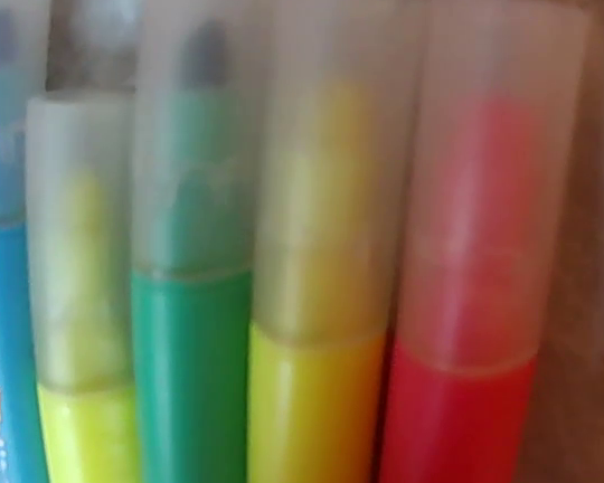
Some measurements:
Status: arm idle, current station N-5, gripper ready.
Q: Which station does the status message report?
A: N-5
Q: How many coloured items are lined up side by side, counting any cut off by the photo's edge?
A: Five
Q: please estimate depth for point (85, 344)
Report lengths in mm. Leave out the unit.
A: 89
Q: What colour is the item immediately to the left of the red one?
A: Yellow
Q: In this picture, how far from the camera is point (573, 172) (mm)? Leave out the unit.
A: 75
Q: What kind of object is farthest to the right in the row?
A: A marker pen
